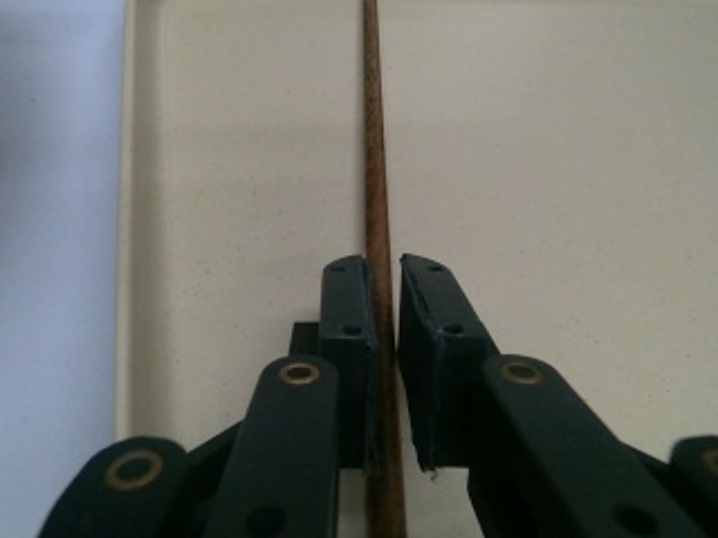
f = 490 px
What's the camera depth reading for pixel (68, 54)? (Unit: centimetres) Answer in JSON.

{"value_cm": 14.0}

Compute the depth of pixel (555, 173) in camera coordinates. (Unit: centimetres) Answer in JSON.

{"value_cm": 15.1}

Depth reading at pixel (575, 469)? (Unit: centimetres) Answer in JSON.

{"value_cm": 5.3}

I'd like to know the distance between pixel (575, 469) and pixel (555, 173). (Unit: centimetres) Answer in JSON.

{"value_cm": 11.6}

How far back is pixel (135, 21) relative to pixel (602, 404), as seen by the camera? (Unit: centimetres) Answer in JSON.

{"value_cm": 2.2}

